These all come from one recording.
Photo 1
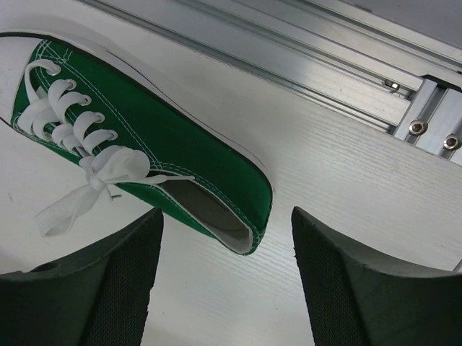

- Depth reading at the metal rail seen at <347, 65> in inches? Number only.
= 8.7
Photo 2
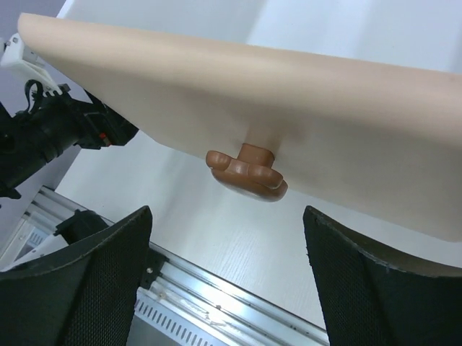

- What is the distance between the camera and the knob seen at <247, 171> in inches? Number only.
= 7.0
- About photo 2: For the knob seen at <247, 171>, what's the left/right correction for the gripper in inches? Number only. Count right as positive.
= 0.5
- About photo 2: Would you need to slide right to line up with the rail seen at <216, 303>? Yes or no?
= no
